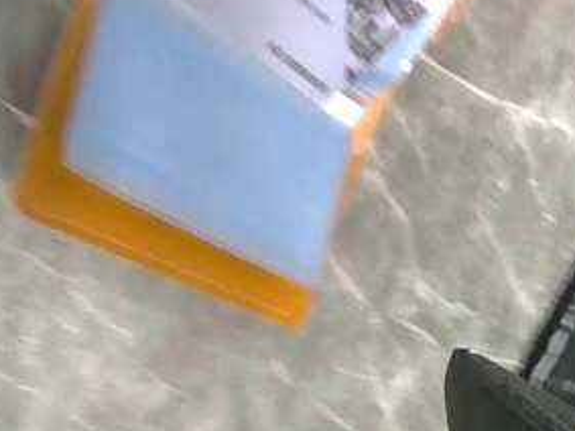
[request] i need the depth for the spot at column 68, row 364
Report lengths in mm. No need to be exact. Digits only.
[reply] 251
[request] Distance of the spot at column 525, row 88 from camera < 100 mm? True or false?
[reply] false
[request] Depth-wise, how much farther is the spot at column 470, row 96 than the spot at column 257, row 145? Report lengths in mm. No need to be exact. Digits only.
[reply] 53
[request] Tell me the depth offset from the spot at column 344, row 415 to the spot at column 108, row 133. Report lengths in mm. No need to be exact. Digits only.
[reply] -88
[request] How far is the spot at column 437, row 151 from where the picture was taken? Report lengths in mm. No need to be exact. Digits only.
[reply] 302
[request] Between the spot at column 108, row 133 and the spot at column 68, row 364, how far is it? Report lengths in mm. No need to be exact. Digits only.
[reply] 75
